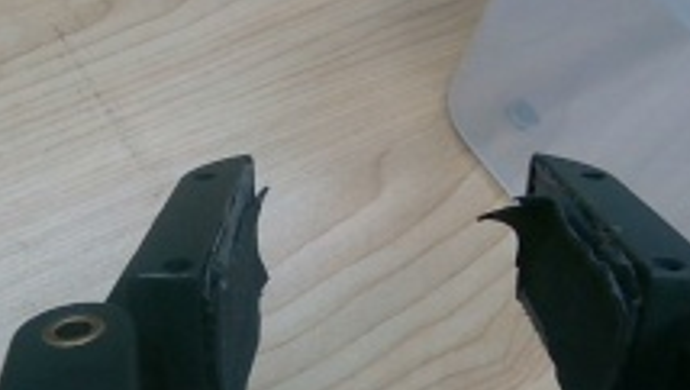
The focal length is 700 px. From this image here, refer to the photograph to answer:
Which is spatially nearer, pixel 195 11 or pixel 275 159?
pixel 275 159

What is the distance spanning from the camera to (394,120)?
24.0 centimetres

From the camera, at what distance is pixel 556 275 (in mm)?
99

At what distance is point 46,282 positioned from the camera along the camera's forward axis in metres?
0.187

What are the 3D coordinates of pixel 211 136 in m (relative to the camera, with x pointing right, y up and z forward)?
(-0.042, 0.018, 0.222)

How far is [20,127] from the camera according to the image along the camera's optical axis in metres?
0.210

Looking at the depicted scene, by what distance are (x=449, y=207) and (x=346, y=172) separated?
0.035m

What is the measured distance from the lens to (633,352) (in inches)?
3.13

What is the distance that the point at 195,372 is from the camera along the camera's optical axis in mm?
80

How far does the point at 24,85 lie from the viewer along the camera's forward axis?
218 millimetres

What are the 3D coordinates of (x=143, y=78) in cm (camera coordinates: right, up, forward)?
(-6.5, 3.7, 22.8)

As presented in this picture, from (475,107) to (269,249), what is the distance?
0.082 m

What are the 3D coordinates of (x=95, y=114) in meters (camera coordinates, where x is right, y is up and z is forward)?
(-0.078, 0.025, 0.218)

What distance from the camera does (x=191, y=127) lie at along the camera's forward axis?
0.728 feet

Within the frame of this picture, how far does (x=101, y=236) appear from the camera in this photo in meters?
0.197

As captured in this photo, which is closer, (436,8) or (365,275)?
(365,275)

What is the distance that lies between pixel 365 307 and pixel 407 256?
0.022m

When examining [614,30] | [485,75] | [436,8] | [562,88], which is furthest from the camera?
[436,8]

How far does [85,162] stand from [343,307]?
0.088m

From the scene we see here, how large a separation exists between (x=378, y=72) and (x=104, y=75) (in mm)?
93

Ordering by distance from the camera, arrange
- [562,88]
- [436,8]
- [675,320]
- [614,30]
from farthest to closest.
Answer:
[436,8] > [562,88] > [614,30] > [675,320]

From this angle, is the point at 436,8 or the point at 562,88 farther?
the point at 436,8
